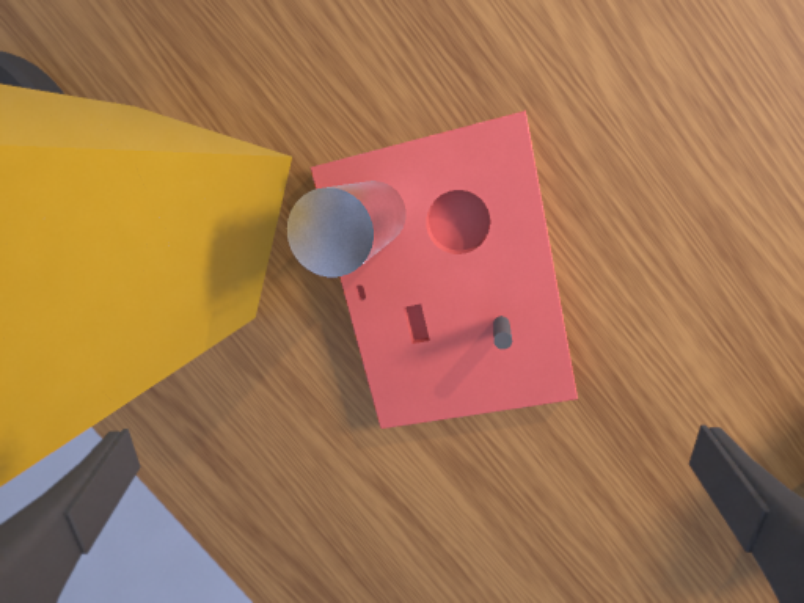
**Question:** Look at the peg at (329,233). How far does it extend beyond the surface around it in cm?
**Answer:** 7.0 cm

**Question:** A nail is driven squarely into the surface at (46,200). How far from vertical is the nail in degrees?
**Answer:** 90°

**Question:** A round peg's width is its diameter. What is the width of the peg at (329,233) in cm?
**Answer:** 2.9 cm

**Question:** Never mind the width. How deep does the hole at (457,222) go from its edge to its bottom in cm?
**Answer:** 1.1 cm

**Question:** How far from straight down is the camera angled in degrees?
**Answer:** 17°

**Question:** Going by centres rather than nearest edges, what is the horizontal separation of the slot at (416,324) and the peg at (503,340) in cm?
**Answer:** 3.9 cm

